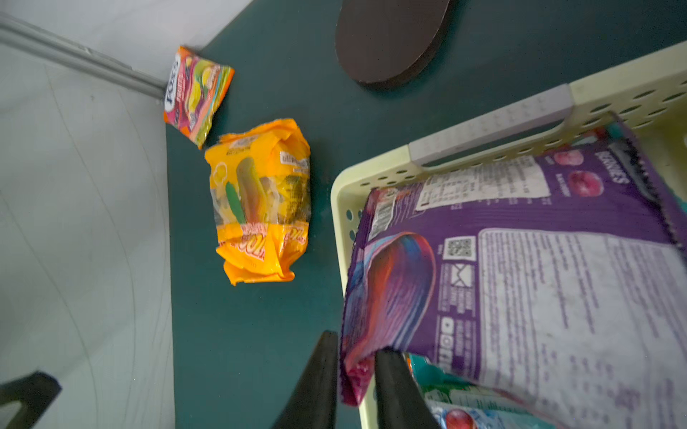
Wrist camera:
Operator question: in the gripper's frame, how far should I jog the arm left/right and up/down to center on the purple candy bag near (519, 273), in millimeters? 66 millimeters right, 24 millimeters up
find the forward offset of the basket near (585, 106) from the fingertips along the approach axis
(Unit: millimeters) 61 millimeters
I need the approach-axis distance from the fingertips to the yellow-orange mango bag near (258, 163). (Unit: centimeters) 19.4 centimeters
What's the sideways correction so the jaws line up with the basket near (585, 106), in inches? 4.3 inches right
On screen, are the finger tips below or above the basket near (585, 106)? Below
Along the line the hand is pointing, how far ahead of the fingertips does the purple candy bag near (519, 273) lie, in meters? 0.013 meters
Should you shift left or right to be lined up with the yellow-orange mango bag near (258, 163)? Left
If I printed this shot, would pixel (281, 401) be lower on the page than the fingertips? Yes
